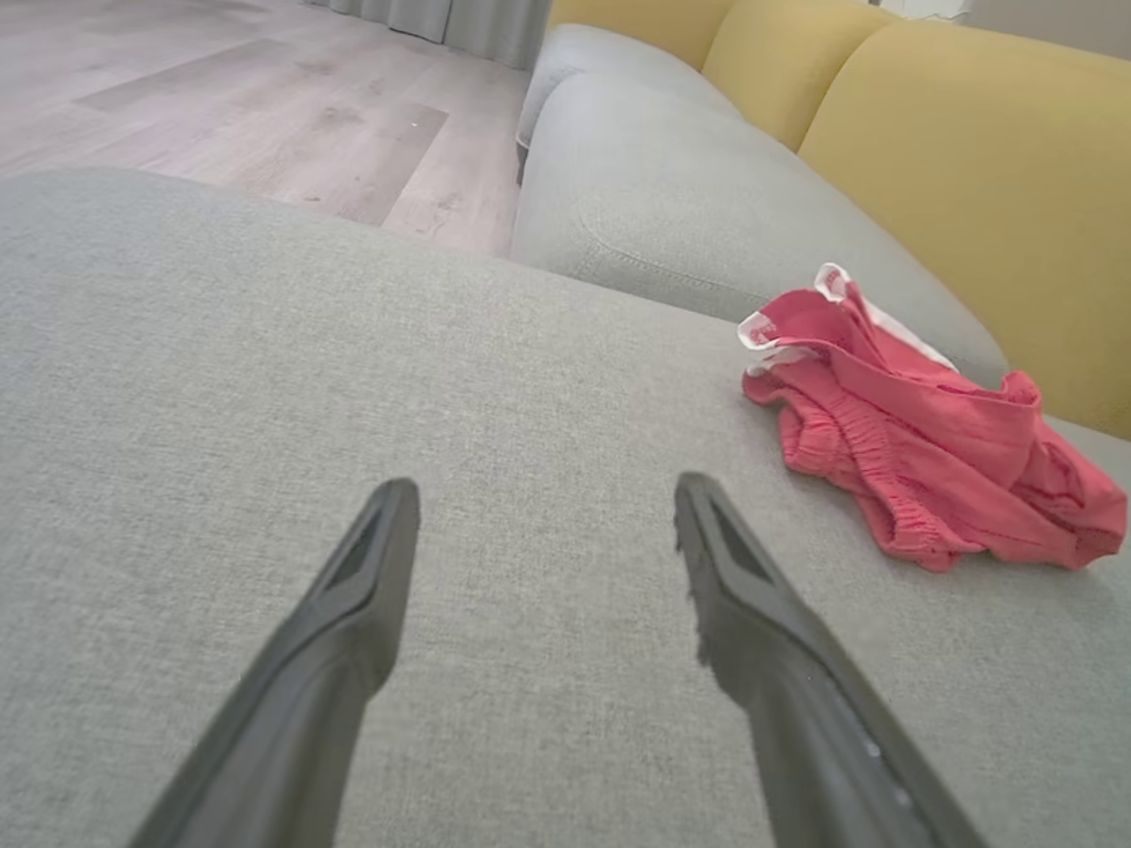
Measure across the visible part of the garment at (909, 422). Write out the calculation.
Physical size ≈ 19.2 cm
Edge pixels: (773, 300), (1072, 568)
Apparent size = √((1072 - 773)² + (568 - 300)²) = 402 px
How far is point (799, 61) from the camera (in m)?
1.69
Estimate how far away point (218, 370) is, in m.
0.27
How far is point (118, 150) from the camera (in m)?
1.30
